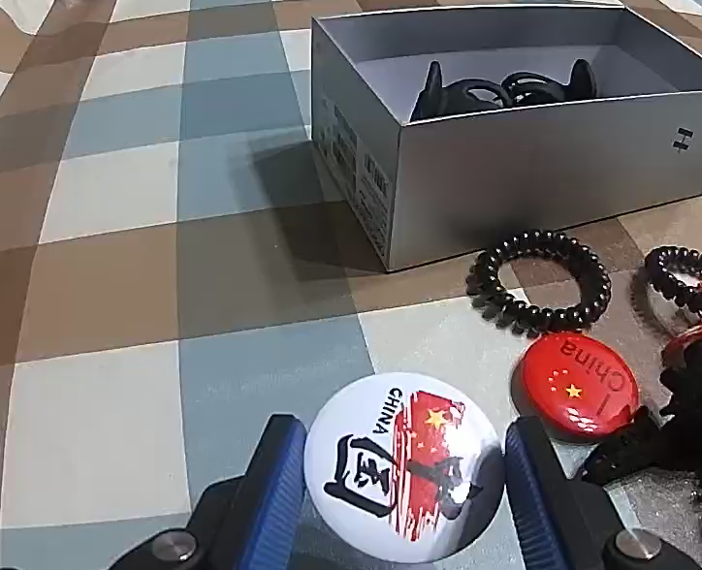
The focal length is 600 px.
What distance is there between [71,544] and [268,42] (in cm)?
32.1

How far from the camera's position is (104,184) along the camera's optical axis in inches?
10.28

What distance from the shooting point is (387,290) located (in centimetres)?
21.9

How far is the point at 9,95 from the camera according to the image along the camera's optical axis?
32.7 cm

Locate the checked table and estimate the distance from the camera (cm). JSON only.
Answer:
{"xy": [91, 224], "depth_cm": 24.2}

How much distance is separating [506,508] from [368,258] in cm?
11.0

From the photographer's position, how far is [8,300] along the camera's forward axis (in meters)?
0.211

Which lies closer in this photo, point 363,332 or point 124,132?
point 363,332

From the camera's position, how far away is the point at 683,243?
0.796 ft

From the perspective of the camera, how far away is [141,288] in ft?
0.714

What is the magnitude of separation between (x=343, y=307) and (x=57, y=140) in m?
0.195

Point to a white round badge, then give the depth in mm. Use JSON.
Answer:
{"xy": [399, 470], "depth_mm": 114}

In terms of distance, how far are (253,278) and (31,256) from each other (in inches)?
3.95

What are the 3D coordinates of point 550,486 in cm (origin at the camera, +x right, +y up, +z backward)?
(3.3, -3.3, -9.1)

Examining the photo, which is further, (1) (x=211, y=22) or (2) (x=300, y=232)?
(1) (x=211, y=22)

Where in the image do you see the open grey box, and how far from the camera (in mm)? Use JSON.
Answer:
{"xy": [530, 145], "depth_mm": 202}

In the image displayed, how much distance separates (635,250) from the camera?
0.779 ft

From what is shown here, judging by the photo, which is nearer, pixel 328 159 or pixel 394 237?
pixel 394 237

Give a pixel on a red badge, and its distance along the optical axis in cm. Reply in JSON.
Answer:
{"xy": [580, 389], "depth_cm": 18.1}

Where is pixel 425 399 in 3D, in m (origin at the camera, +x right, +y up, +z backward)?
(0.016, -0.024, -0.124)

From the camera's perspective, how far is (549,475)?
0.309ft
